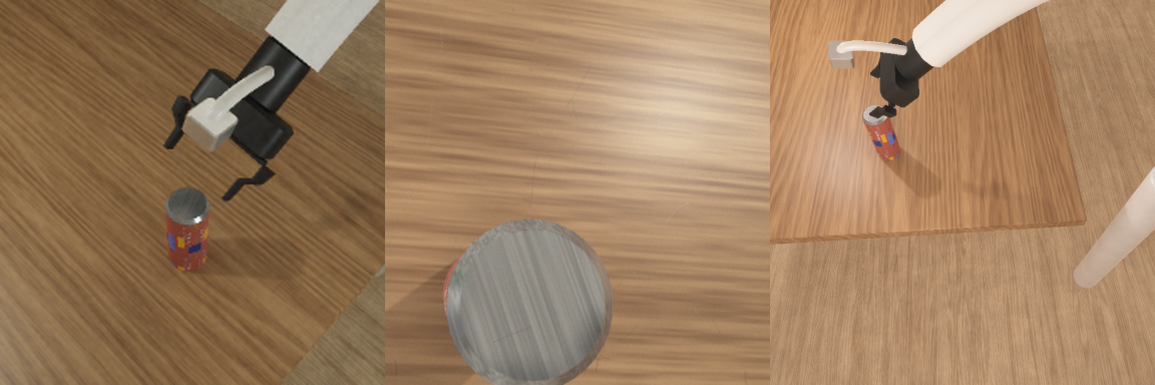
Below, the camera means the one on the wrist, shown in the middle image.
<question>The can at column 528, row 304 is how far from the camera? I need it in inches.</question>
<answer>Around 6.1 in</answer>
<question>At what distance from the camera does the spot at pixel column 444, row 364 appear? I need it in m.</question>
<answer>Around 0.269 m</answer>
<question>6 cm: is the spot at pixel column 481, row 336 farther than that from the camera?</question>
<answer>Yes</answer>
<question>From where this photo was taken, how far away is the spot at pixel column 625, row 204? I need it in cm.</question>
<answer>Around 31.1 cm</answer>
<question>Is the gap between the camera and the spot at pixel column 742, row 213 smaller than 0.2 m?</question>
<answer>No</answer>
